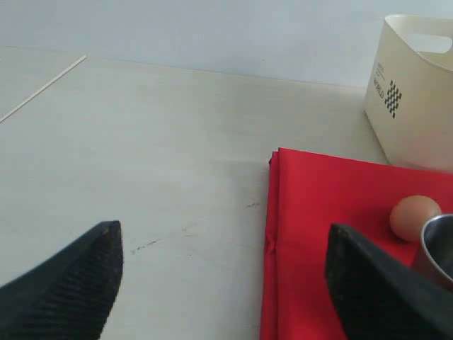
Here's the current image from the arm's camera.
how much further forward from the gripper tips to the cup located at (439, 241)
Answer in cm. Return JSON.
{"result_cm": 11.9}
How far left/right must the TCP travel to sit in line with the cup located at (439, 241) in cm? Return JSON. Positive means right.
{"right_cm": 15.5}
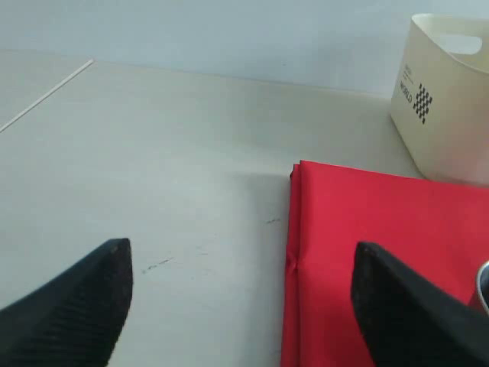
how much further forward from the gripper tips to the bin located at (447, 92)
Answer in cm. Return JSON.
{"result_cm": 29.6}
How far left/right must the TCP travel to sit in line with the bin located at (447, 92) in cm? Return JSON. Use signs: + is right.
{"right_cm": 21.0}
